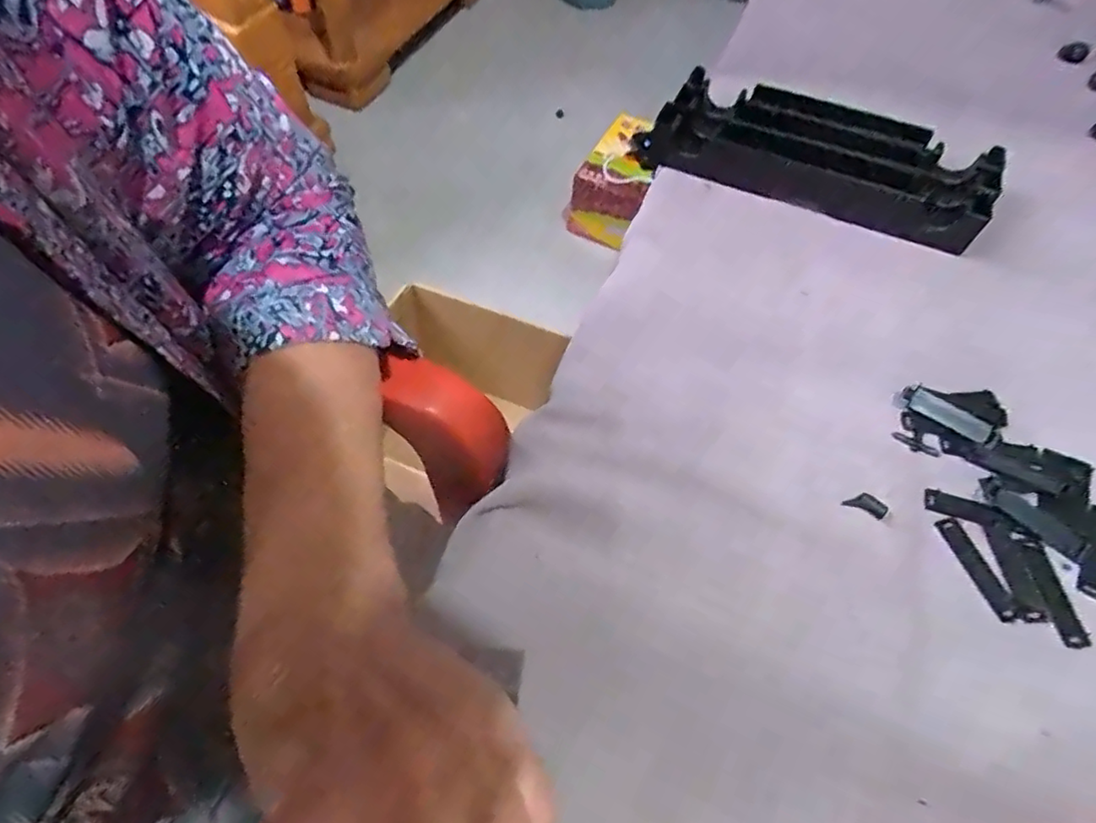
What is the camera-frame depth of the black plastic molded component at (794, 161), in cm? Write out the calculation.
Opposite edges: (656, 116), (992, 205)
Actual size across the view ≈ 21.8 cm
Size in pixels = sqrt((992 - 656)^2 + (205 - 116)^2) = 348 px
Focal length ≈ 640 px
Depth = focal length * actual size / size in pixels = 640 * 21.8 / 348 = 40.1 cm
